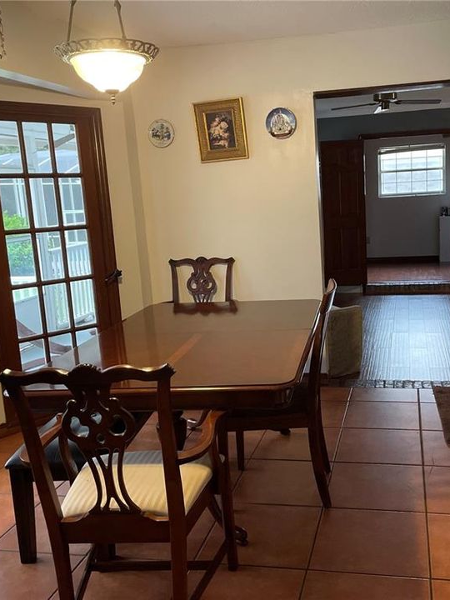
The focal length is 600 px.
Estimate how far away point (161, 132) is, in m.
4.074
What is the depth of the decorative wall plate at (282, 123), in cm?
392.0
